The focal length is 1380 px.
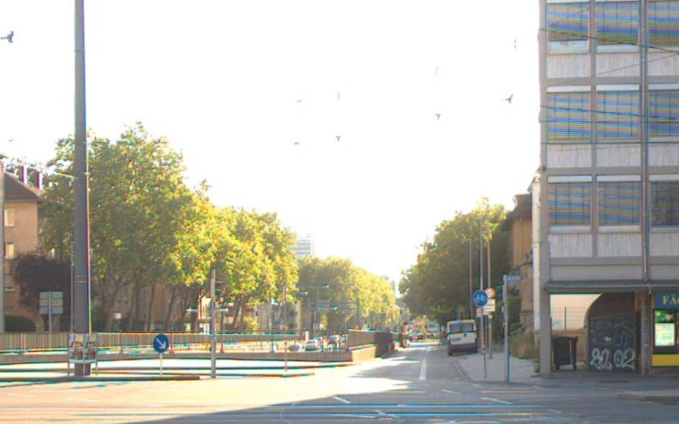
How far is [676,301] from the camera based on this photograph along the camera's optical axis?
47.0 m

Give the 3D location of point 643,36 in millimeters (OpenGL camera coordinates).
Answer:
(10912, 6002, -49464)

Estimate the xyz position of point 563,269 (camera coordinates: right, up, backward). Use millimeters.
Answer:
(8066, -1957, -49358)

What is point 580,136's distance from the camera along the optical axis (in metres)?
49.5

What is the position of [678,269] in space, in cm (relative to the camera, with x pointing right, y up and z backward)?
(1211, -193, -4871)

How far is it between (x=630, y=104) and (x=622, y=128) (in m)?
0.84

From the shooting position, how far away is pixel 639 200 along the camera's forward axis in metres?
49.0

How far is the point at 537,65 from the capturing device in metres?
49.9

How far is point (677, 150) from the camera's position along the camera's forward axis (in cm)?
4896

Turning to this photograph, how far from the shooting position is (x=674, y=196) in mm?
49060

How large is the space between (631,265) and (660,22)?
8.34 metres

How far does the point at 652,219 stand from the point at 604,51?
19.8ft

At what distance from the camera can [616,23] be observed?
49652 millimetres

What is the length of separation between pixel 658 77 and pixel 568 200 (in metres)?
5.29

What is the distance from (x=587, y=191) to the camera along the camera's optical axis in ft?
162

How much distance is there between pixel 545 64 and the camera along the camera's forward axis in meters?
49.9
